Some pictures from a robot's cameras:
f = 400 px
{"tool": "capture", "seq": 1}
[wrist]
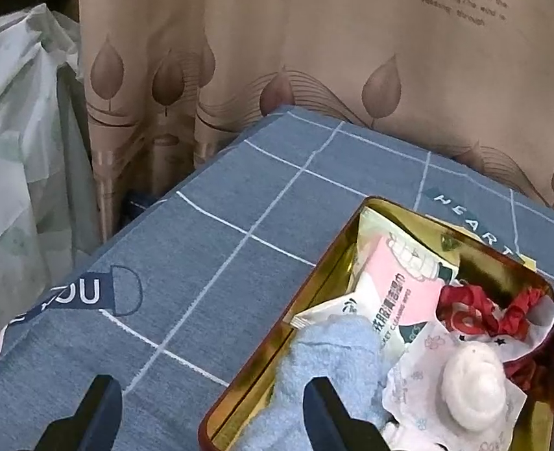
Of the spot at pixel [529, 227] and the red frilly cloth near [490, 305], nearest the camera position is the red frilly cloth near [490, 305].
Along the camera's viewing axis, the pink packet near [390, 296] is 0.24 m out.
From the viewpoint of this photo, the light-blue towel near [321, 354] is 0.20 m away.
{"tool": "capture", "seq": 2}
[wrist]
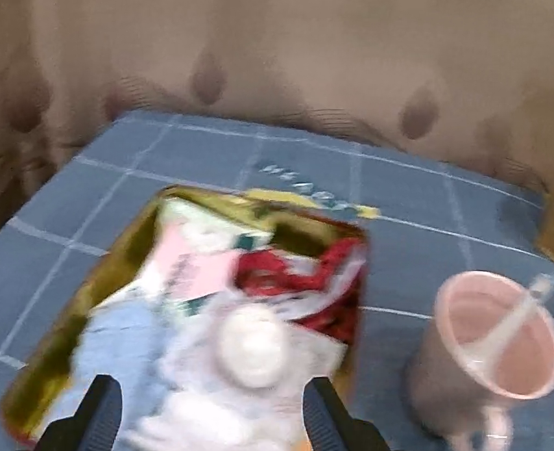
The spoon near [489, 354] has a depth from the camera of 0.24 m.
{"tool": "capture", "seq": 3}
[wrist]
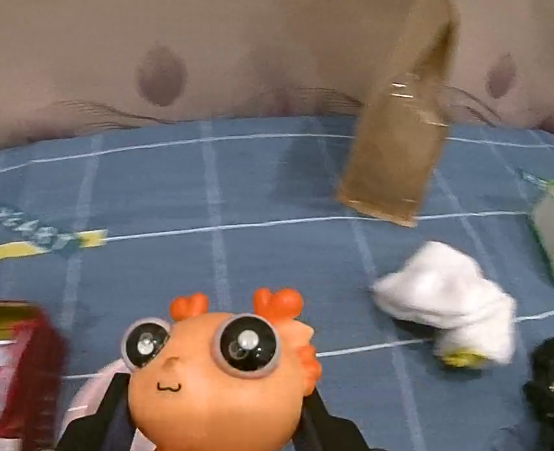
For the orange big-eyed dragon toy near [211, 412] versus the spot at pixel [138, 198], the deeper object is the spot at pixel [138, 198].
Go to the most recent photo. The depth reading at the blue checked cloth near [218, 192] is 0.37 m.
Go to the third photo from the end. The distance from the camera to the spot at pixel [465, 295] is 0.24 m.
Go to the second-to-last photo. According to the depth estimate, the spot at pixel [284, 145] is 0.50 m from the camera.
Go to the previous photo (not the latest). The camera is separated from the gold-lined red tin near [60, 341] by 0.21 m.
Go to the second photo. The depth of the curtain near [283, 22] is 0.45 m.
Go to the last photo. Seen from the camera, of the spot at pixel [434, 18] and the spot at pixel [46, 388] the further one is the spot at pixel [434, 18].
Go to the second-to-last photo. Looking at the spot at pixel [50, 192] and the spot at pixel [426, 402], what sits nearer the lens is the spot at pixel [426, 402].
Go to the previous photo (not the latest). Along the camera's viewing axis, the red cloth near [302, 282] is 0.28 m out.
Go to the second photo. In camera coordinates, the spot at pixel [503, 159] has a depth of 0.51 m.
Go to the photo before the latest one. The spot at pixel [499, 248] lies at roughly 0.40 m from the camera.
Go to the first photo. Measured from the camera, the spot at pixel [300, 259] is 0.32 m away.
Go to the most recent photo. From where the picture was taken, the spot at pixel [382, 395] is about 0.26 m away.
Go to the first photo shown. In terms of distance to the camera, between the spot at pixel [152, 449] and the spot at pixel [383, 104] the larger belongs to the spot at pixel [383, 104].
